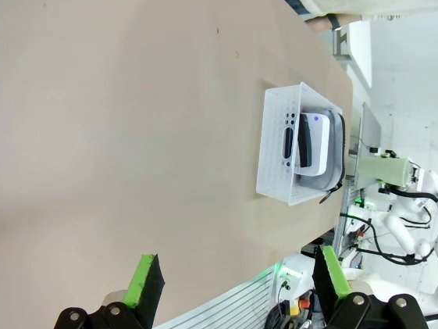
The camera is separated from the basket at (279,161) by 48 centimeters.
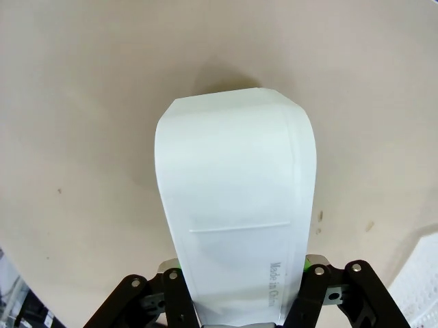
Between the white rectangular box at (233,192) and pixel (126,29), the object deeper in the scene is pixel (126,29).
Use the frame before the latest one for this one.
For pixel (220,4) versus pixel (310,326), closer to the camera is pixel (220,4).
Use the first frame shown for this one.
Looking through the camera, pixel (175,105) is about 35 centimeters away.
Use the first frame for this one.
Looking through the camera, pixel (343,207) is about 191 centimeters away.
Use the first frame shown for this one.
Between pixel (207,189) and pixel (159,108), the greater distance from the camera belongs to pixel (207,189).
